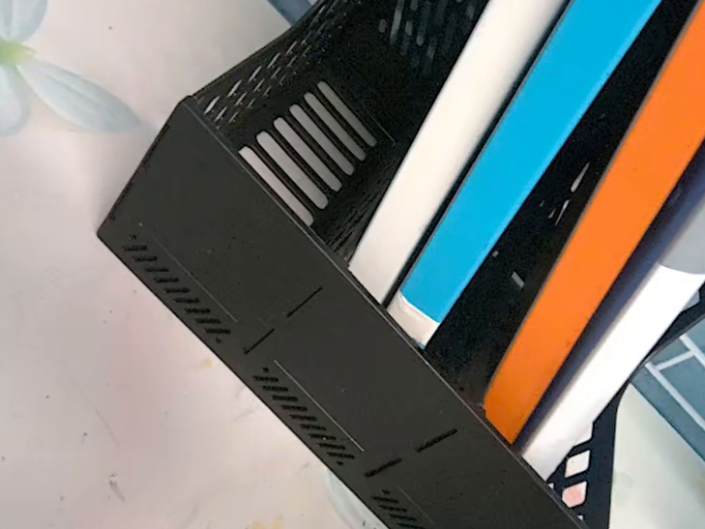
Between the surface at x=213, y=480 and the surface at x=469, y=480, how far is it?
Measured point to point, the surface at x=469, y=480 and the surface at x=213, y=480 are 115 millimeters apart.
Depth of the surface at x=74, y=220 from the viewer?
In camera coordinates, the surface at x=74, y=220 has a depth of 300 millimeters.
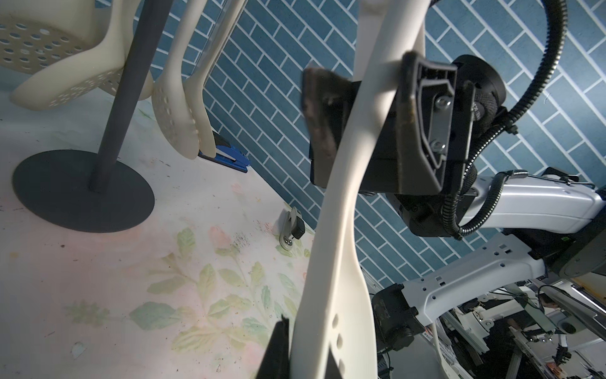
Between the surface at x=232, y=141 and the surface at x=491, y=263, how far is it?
Measured point to point, the surface at x=491, y=263 and the surface at x=232, y=141 are 727 millimeters apart.
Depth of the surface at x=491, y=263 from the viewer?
In camera coordinates, the surface at x=491, y=263 has a depth of 337 millimeters.
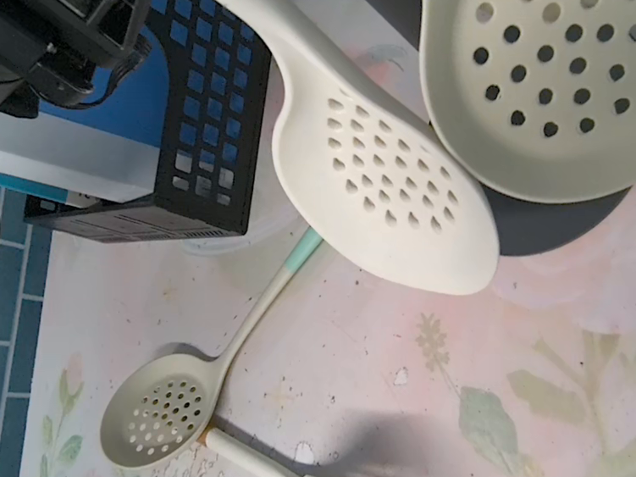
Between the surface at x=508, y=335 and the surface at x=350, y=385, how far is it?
Measured point to point, the surface at x=350, y=385 and the surface at x=508, y=335 are 120 millimeters apart.
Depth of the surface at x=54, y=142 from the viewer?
In camera coordinates, the surface at x=54, y=142 has a depth of 452 millimeters.
